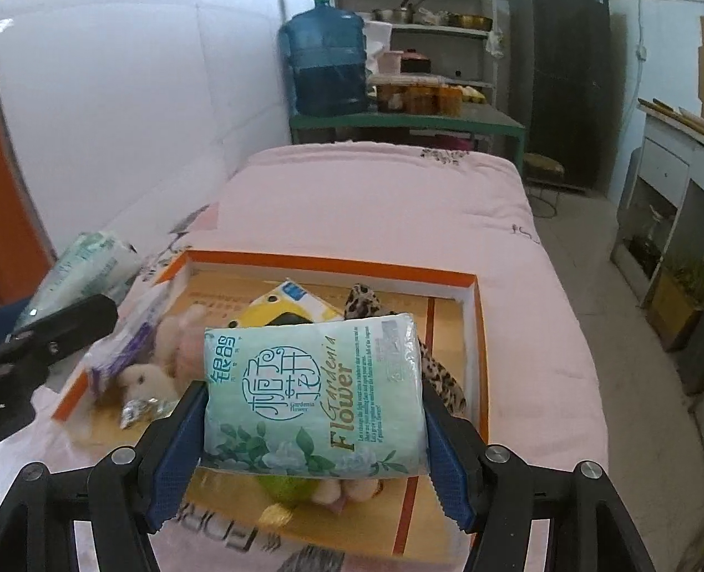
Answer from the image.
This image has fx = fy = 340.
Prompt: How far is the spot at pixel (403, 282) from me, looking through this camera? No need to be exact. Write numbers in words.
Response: thirty-one centimetres

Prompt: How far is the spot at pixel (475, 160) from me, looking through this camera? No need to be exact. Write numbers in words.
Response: fifty-nine centimetres

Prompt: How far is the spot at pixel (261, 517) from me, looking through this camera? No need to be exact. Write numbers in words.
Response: seventeen centimetres

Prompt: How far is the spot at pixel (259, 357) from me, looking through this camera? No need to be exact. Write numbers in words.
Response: ten centimetres

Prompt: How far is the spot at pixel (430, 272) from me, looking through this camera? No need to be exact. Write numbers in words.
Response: thirty centimetres

